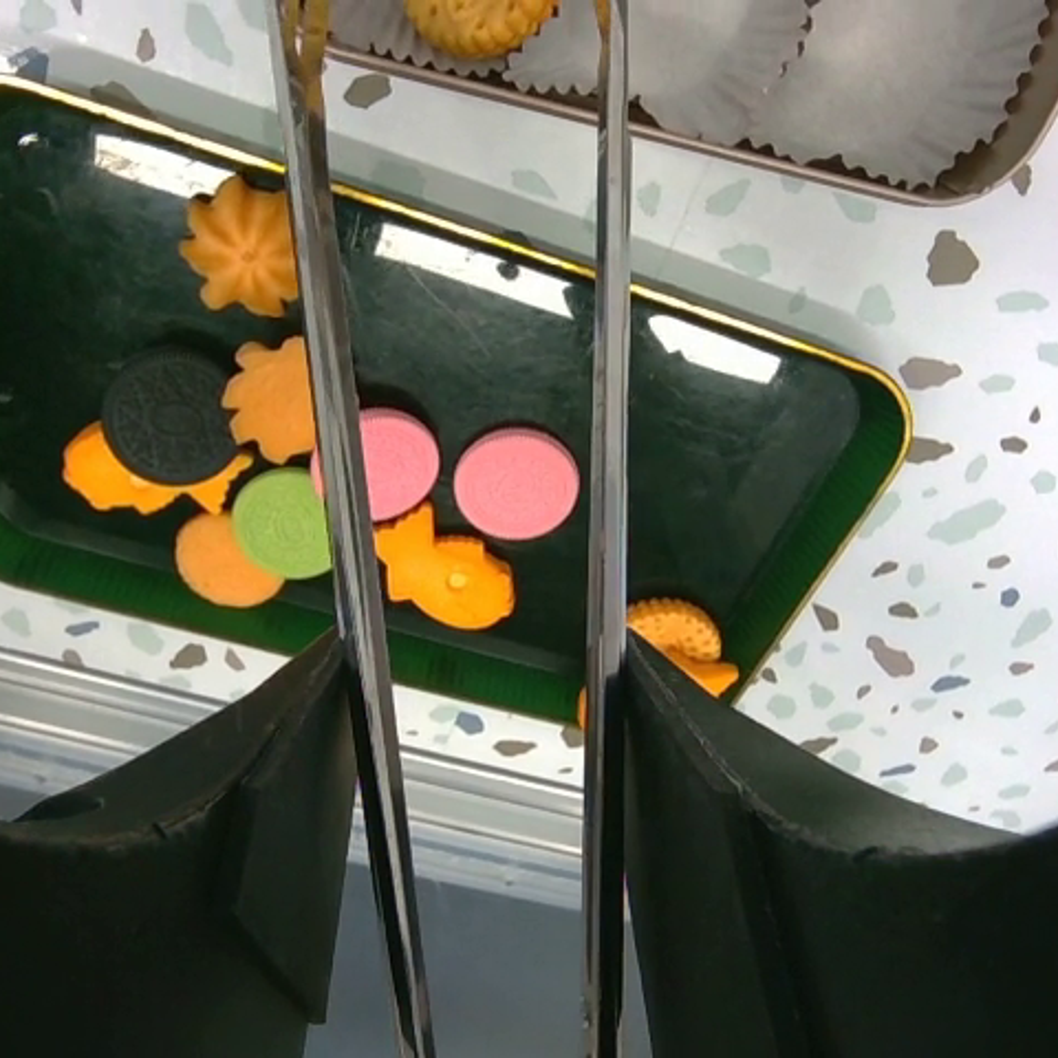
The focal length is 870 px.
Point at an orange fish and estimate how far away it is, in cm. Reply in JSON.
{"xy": [452, 578], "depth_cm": 32.5}
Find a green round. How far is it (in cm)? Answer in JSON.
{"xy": [281, 519], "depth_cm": 31.4}
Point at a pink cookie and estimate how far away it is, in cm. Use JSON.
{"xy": [514, 479], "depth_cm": 30.8}
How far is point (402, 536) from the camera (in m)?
0.321
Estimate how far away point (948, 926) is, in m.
0.046
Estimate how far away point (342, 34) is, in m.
0.216
